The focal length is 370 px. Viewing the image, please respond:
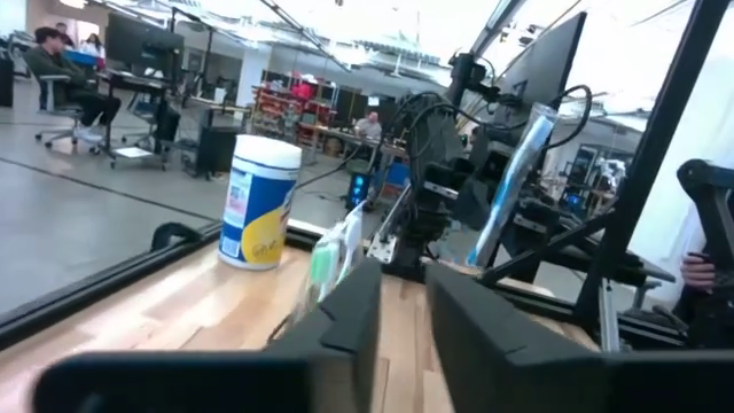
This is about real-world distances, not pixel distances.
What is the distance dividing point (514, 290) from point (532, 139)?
521 mm

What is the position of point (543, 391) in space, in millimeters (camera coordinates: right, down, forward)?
(22, 24, 48)

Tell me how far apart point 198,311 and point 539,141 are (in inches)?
20.96

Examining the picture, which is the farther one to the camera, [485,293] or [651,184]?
[651,184]

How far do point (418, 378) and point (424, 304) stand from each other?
0.795 ft

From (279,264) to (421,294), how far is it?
1.008 ft

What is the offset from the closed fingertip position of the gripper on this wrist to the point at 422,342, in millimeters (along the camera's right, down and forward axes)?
(76, 199, 503)

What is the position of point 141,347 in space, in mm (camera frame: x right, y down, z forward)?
(-282, 169, 454)

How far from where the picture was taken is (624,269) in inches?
31.81

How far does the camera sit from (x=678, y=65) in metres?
0.656

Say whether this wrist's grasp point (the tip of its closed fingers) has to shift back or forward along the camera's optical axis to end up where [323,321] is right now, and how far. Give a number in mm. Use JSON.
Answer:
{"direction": "back", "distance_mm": 40}

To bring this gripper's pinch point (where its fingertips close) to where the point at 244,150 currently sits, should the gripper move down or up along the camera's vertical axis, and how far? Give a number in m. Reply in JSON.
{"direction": "up", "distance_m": 0.124}

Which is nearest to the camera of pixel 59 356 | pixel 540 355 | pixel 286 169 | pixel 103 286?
pixel 540 355

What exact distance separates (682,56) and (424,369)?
70.1 centimetres

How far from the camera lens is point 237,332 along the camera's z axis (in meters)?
0.530

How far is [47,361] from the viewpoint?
40.1 centimetres

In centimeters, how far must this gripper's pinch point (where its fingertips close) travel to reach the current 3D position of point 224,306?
54.8

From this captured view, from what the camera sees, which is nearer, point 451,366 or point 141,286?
point 451,366

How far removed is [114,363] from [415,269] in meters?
0.839

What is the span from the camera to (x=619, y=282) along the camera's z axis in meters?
0.810

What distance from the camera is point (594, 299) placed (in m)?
0.805

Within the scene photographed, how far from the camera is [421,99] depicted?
2.436 feet

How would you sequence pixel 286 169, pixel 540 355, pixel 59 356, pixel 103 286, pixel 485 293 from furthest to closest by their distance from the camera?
pixel 286 169, pixel 103 286, pixel 59 356, pixel 485 293, pixel 540 355

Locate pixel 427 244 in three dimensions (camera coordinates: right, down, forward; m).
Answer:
(0.122, 0.075, 0.801)

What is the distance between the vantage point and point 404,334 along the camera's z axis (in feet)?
2.045

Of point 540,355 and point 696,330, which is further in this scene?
point 696,330

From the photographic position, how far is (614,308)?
758mm
